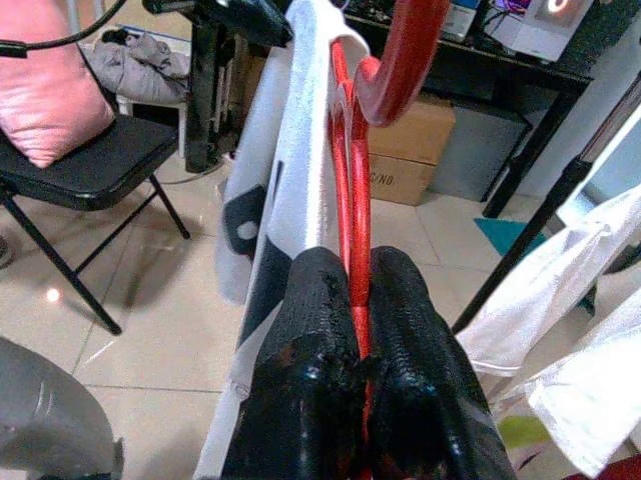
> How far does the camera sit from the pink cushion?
86.6 centimetres
